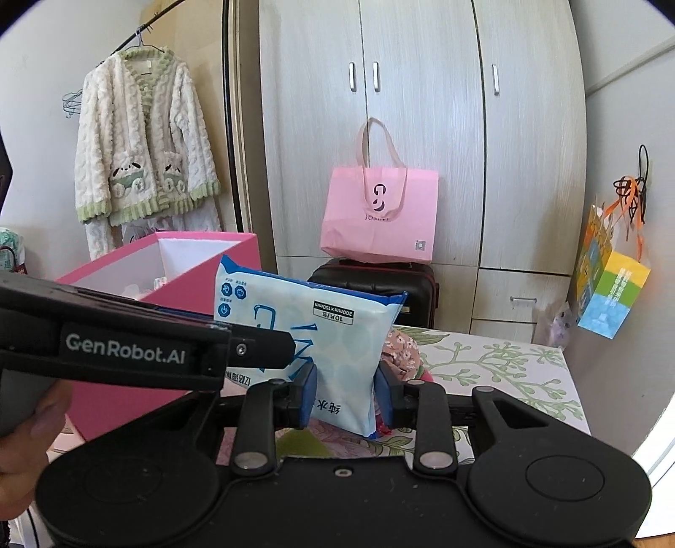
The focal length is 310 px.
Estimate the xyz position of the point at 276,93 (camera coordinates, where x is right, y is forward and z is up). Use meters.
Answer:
(-0.213, 0.850, 0.668)

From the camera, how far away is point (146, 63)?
71.6cm

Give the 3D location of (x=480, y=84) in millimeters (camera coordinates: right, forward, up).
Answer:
(399, 683, 615)

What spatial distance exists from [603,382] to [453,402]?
0.79m

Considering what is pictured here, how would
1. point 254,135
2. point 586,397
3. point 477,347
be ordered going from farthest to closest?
point 254,135 → point 586,397 → point 477,347

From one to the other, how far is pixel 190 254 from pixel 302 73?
75.8cm

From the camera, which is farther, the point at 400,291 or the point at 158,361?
the point at 400,291

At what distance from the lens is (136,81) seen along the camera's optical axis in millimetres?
705

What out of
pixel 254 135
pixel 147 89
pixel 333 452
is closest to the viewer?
pixel 333 452

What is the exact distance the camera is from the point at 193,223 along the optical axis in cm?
115.9

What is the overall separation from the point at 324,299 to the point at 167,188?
106.7 cm

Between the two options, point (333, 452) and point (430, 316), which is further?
point (430, 316)

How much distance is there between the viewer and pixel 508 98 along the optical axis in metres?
0.68

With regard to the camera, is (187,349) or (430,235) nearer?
(187,349)

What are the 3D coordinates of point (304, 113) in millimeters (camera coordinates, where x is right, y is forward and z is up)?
(-116, 863, 584)

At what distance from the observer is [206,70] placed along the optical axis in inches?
37.38

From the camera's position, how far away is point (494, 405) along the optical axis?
0.257 ft

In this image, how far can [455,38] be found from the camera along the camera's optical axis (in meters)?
0.64

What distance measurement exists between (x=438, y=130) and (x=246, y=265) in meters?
0.73

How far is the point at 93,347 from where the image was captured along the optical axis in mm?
60

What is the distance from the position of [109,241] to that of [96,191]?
0.641 ft

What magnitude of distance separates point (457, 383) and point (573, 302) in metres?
0.85

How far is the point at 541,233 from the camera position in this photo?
0.82 meters
